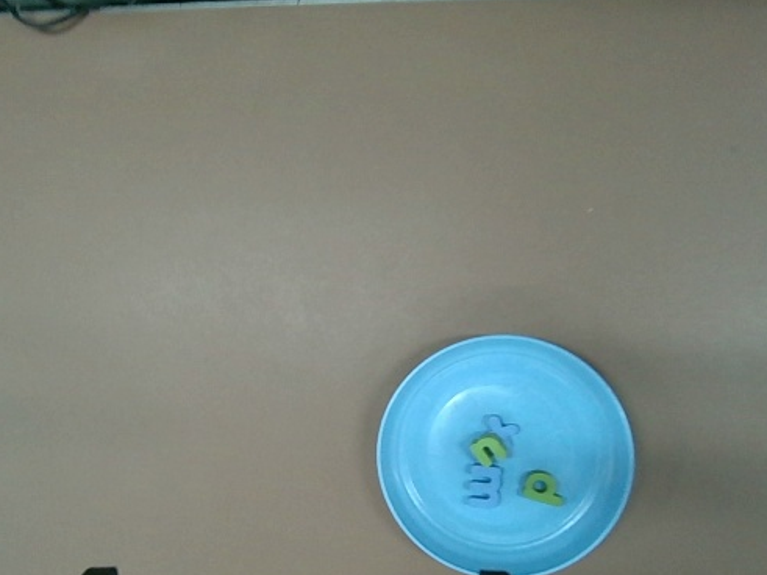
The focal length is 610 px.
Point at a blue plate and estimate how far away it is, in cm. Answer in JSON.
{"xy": [513, 403], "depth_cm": 49.7}
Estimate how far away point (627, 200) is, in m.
0.472
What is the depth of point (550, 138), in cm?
48.0
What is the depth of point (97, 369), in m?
0.577
